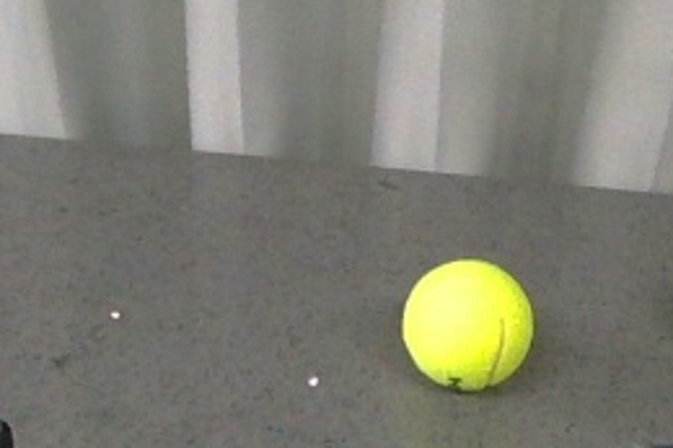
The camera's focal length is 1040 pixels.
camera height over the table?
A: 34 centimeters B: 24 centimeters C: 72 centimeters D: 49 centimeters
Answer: A
